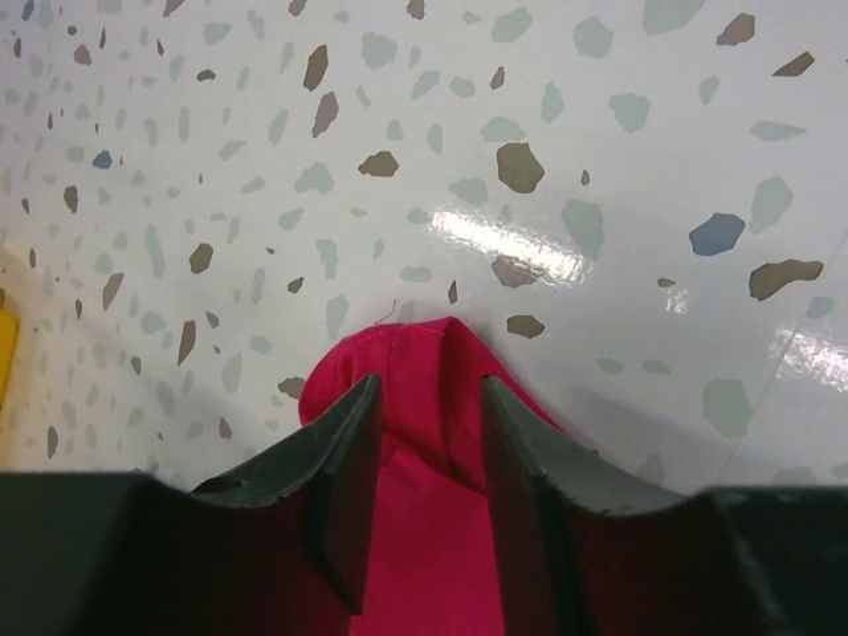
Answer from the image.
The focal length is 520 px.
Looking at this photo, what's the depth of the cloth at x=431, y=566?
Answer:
About 19.0 cm.
